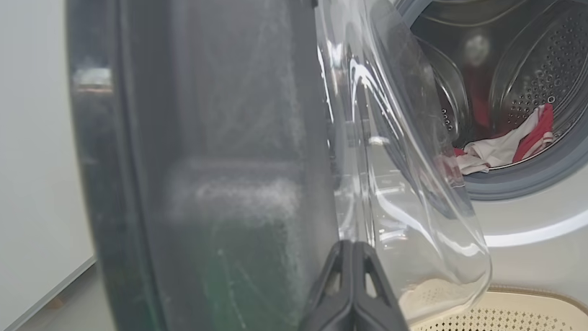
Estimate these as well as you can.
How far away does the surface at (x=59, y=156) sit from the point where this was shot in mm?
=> 863
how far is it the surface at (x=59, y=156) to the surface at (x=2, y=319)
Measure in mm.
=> 357
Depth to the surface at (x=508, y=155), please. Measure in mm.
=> 529
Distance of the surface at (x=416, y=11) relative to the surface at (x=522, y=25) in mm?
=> 360
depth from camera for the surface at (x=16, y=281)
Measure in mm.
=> 794
